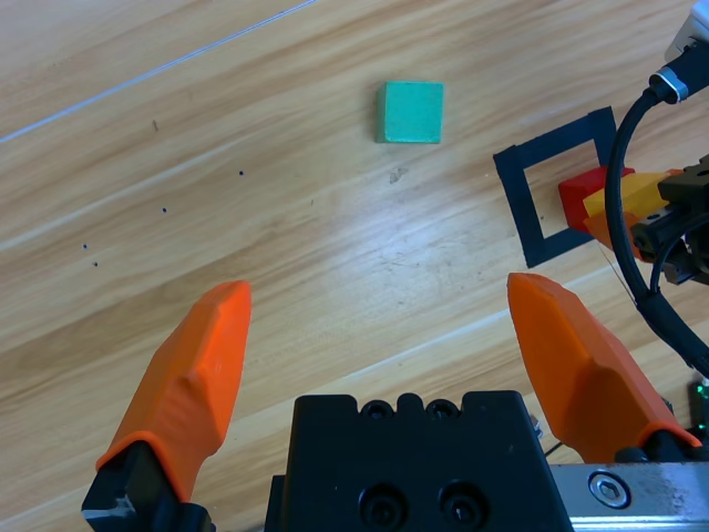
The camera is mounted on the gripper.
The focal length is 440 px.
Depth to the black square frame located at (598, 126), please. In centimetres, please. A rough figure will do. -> 35 cm
